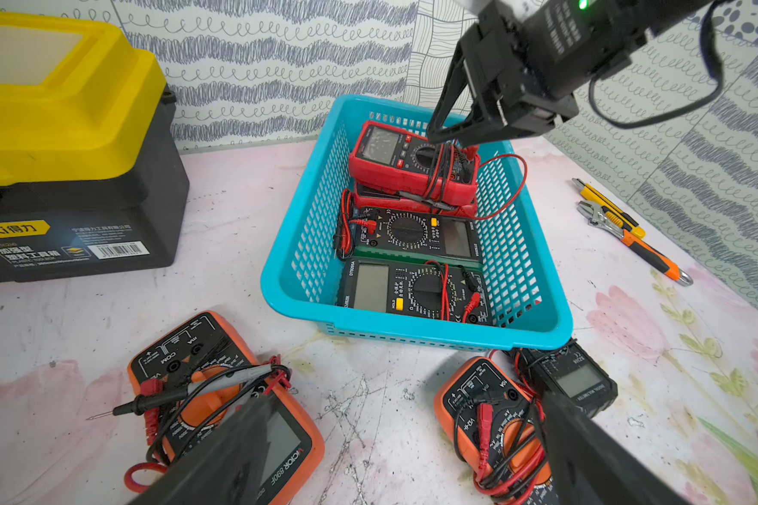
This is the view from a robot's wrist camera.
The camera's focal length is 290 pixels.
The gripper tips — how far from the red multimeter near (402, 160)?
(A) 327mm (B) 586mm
(A)
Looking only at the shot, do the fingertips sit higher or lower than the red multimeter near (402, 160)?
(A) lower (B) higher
(A)
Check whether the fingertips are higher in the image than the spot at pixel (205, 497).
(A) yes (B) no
(A)
